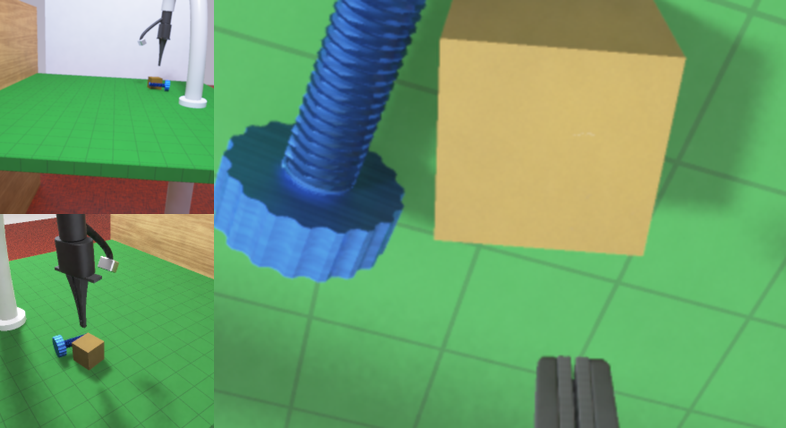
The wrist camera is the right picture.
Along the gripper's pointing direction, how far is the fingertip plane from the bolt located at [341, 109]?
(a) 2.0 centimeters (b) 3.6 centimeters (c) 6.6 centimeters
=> c
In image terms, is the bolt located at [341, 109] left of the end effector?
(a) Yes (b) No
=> a
